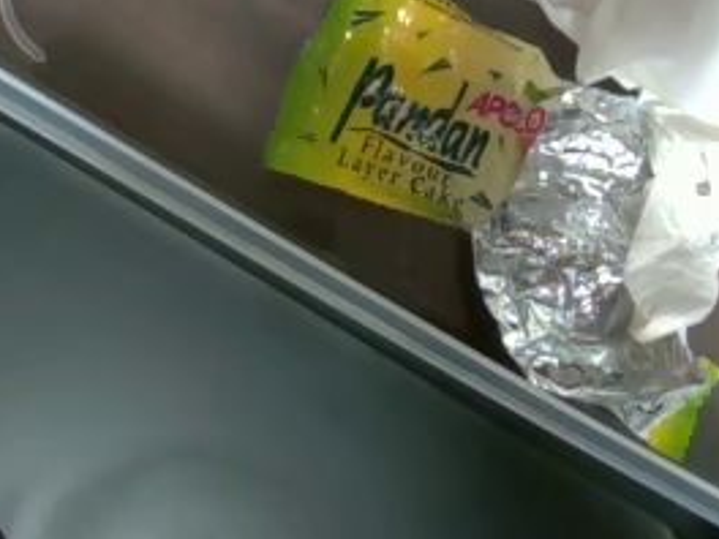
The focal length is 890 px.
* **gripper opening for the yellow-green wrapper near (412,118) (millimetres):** 65
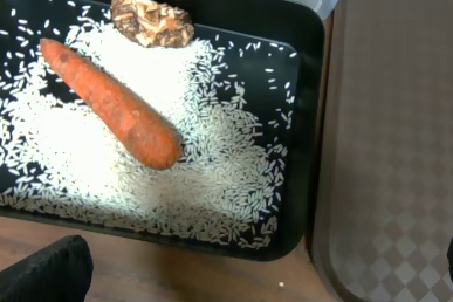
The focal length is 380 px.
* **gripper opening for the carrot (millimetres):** 25
